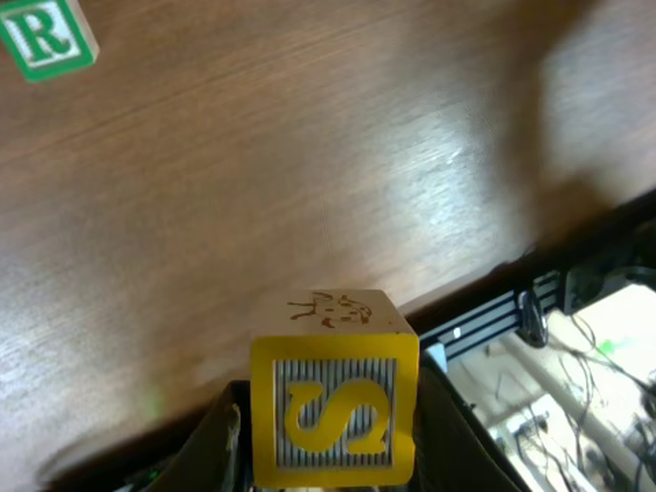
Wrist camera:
(1) Distance of pixel x=447, y=349 from camera < 19 cm?
Solution: no
(2) Pixel x=237, y=398 vs pixel x=37, y=190: is the first one nearer the camera?
Solution: yes
(3) Who's closer to the camera, pixel x=469, y=457 or pixel x=238, y=360?
Solution: Of pixel x=469, y=457 and pixel x=238, y=360, the lower depth value goes to pixel x=469, y=457.
(4) Determine whether pixel x=406, y=23 is located at a distance greater than 60 cm from the camera.
Solution: no
(5) How far away from the viewer does pixel x=417, y=469 sit? (Unit: cm) Roughly is fine.
Solution: In camera coordinates, pixel x=417, y=469 has a depth of 8 cm.
